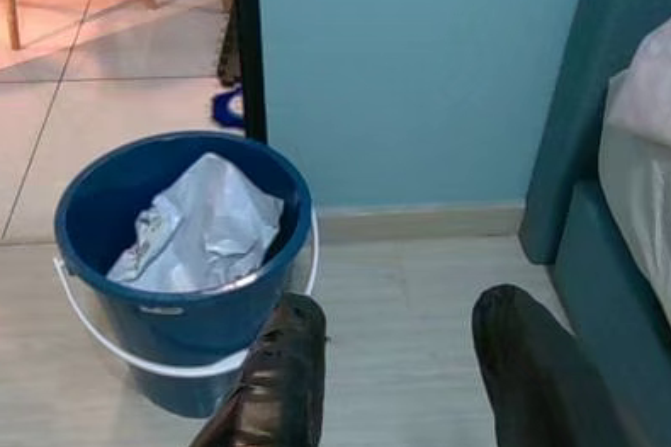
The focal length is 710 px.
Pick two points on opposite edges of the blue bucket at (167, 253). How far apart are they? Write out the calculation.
Physical size ≈ 31.2 cm
Edges: (114, 351), (232, 136)
Apparent size = sqrt((232 - 114)^2 + (351 - 136)^2) = 245 px
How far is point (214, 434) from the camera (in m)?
0.074
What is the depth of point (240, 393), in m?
0.078
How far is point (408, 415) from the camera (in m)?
0.981
